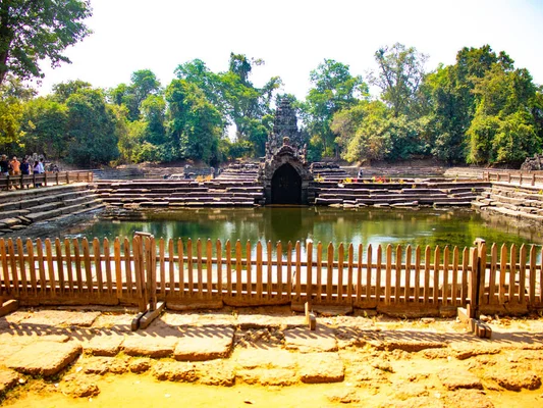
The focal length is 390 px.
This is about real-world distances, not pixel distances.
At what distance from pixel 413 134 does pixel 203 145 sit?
26963 millimetres

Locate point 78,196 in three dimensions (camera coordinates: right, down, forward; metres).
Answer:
(-10.58, -0.42, 21.42)

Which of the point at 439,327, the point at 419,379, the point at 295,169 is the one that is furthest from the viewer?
the point at 295,169

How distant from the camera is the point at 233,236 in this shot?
1462 centimetres

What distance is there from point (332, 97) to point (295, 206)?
4567 cm

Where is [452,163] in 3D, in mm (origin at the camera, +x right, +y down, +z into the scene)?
(22171, -4927, 46960)

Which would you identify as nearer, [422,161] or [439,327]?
[439,327]

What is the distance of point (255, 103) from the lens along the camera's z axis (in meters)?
69.7

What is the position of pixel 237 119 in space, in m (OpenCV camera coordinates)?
(-5.52, -13.84, 63.74)

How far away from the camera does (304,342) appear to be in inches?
179

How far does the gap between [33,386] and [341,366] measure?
2983mm

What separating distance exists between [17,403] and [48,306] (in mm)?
2553

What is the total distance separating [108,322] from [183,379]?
191cm

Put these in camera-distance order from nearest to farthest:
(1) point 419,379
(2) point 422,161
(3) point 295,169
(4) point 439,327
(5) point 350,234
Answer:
1. (1) point 419,379
2. (4) point 439,327
3. (5) point 350,234
4. (3) point 295,169
5. (2) point 422,161

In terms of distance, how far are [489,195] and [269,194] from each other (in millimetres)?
13118

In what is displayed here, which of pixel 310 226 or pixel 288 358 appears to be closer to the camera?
pixel 288 358

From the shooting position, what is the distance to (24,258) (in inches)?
231

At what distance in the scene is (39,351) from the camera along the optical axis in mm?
4209

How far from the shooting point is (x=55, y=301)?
5.75 meters

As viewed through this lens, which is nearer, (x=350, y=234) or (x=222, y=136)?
(x=350, y=234)

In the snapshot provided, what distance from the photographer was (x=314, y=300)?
5.55 meters

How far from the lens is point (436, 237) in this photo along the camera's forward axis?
14085mm

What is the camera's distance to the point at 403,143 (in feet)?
161
